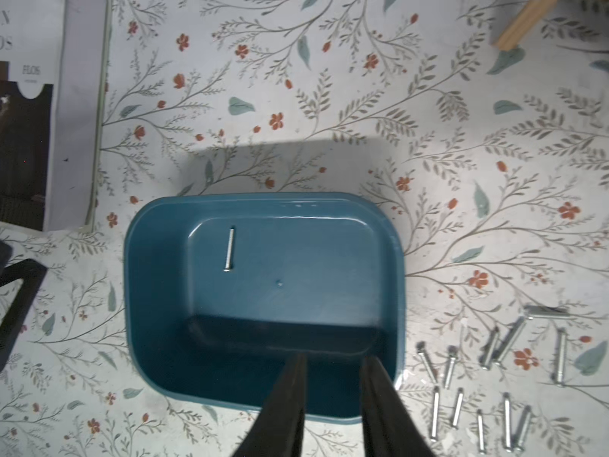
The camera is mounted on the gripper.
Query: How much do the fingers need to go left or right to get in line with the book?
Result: Left: 32.3 cm
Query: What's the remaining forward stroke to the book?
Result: 26.9 cm
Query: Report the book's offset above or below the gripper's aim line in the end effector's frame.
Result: Up: 13.2 cm
